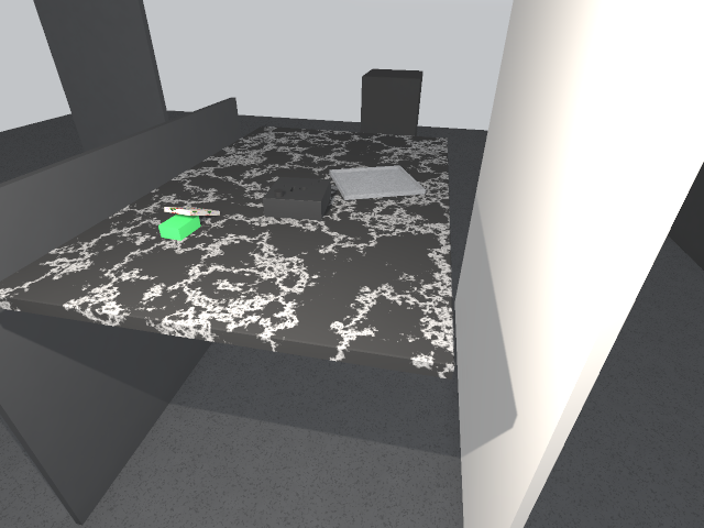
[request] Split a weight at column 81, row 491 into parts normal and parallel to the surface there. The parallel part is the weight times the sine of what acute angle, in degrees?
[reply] 90
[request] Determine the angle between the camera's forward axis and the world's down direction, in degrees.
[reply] 58
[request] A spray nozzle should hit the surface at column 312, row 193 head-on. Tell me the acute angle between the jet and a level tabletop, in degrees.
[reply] 90
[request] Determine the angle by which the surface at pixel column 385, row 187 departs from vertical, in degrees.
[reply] 87
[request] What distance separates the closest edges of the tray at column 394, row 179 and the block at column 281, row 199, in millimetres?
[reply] 30
